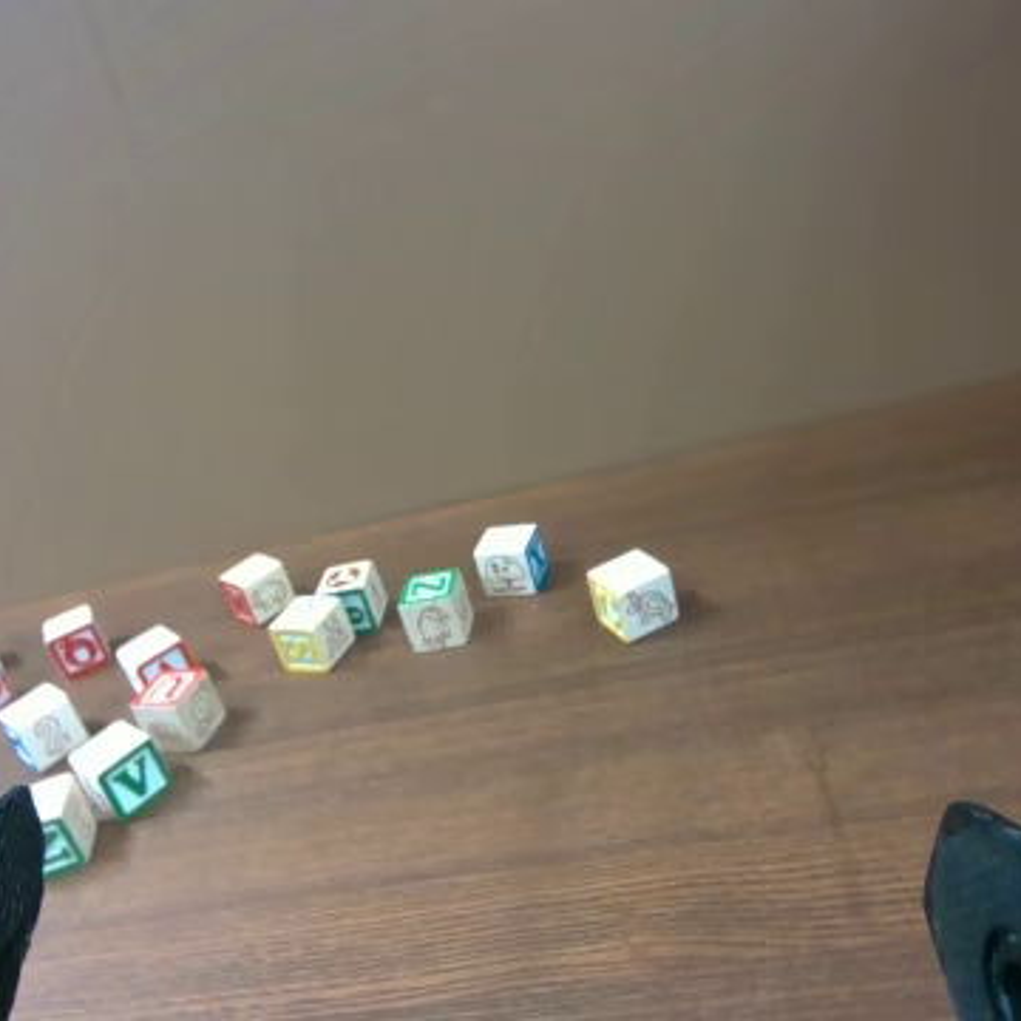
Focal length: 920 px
camera range to the yellow-edged cube (inches) ... 17
